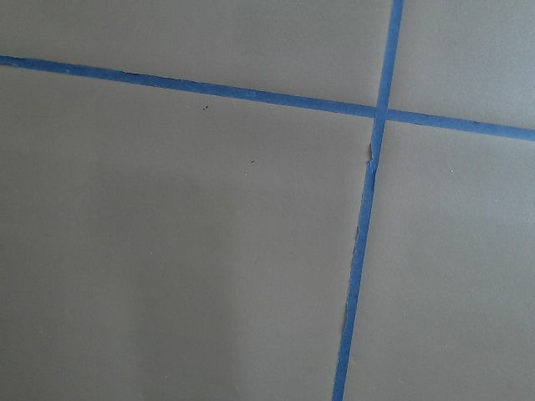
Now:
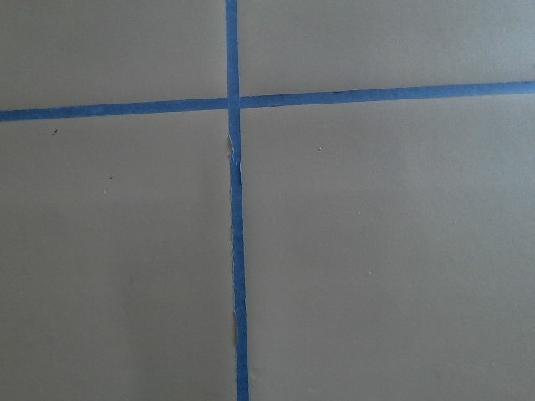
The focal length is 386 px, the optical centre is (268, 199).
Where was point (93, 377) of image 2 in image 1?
[207, 340]
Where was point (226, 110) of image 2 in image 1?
[373, 119]
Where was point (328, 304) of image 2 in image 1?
[430, 310]
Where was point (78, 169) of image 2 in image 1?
[223, 147]
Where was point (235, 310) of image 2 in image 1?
[347, 302]
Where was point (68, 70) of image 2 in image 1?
[228, 49]
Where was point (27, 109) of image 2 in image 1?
[181, 80]
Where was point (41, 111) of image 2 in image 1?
[195, 84]
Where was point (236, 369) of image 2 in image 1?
[338, 353]
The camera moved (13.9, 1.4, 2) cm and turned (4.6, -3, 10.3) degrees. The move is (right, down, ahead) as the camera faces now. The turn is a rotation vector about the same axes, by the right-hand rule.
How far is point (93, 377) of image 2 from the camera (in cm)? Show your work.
Match in image 1: (207, 340)
Lens distortion: small
With the camera's turn undone = (207, 340) rotated by (-4.6, 3, -10.3) degrees = (255, 382)
Disparity in x = 255 - 93 = 162 px
Pixels from centre = 255 - 268 = -13 px
Depth = (focal length * move right - pixels from centre * move ahead) / disparity = (386 * 13.9 - (-13) * 2) / 162 = (5365.4 - (-26)) / 162 = 5391.4 / 162 = 33.3 cm
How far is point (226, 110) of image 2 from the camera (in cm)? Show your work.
Match in image 1: (373, 119)
Lens distortion: small
With the camera's turn undone = (373, 119) rotated by (-4.6, 3, -10.3) degrees = (380, 131)
Disparity in x = 380 - 226 = 154 px
Pixels from centre = 380 - 268 = 112 px
Depth = (focal length * move right - pixels from centre * move ahead) / disparity = (386 * 13.9 - 112 * 2) / 154 = (5365.4 - 224) / 154 = 5141.4 / 154 = 33.4 cm
